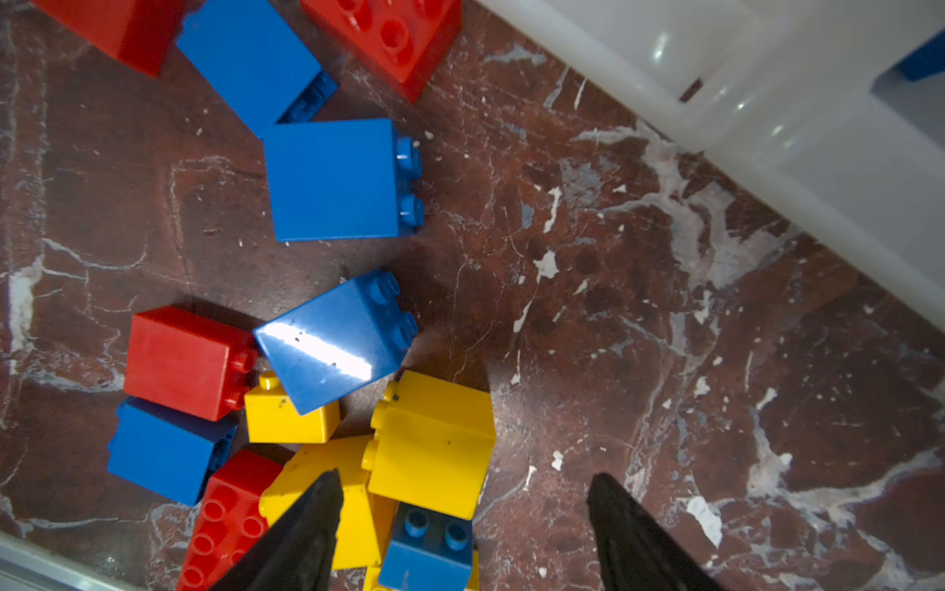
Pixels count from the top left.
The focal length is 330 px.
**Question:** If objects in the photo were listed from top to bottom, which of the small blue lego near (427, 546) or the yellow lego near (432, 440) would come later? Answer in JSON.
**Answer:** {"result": "the small blue lego"}

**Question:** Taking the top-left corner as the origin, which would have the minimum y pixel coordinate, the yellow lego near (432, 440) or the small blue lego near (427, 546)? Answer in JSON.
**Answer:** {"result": "the yellow lego"}

